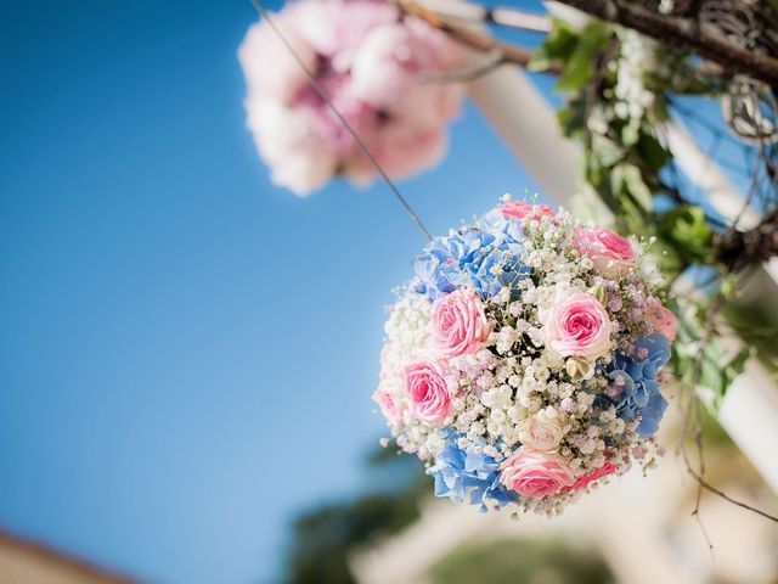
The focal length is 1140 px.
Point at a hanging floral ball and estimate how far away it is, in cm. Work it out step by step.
Pixel: (526, 360)
Opposite edges: (475, 504), (573, 217)
Apparent span = √((573 − 475)² + (504 − 217)²) = 303 px
Actual span ≈ 21.6 cm
Depth = focal length × actual span ÷ apparent span = 1140 × 21.6 ÷ 303 = 81.3 cm
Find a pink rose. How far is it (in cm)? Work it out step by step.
Pixel: (535, 473)
Opposite edges: (501, 472), (573, 477)
Apparent span = √((573 − 501)² + (477 − 472)²) = 72 px
Actual span ≈ 5.0 cm
Depth = focal length × actual span ÷ apparent span = 1140 × 5.0 ÷ 72 = 79.2 cm
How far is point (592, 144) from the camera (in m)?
1.237
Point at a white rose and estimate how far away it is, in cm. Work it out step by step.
Pixel: (542, 430)
Opposite edges: (522, 443), (562, 419)
Apparent span = √((562 − 522)² + (443 − 419)²) = 47 px
Actual span ≈ 3.3 cm
Depth = focal length × actual span ÷ apparent span = 1140 × 3.3 ÷ 47 = 80.0 cm
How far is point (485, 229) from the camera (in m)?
0.862
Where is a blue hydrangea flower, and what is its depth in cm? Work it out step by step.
Pixel: (469, 263)
Opposite edges: (416, 271), (519, 254)
Apparent span = √((519 − 416)² + (271 − 254)²) = 104 px
Actual span ≈ 7.7 cm
Depth = focal length × actual span ÷ apparent span = 1140 × 7.7 ÷ 104 = 84.4 cm
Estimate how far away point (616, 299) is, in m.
0.817
